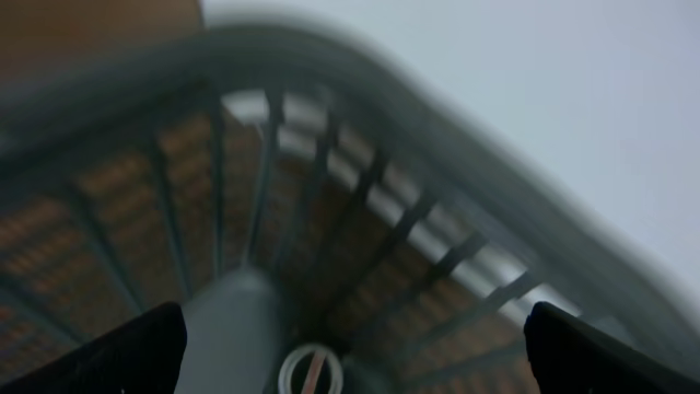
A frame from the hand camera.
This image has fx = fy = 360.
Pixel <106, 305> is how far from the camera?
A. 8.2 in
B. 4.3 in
A. 8.2 in
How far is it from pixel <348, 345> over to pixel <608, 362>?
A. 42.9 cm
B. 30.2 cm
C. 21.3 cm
B. 30.2 cm
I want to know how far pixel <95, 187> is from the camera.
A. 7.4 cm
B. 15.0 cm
B. 15.0 cm
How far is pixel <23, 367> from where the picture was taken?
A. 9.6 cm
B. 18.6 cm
B. 18.6 cm
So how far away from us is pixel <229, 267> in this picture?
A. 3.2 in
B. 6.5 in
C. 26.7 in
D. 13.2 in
D. 13.2 in
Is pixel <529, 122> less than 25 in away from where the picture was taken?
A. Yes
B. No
A. Yes
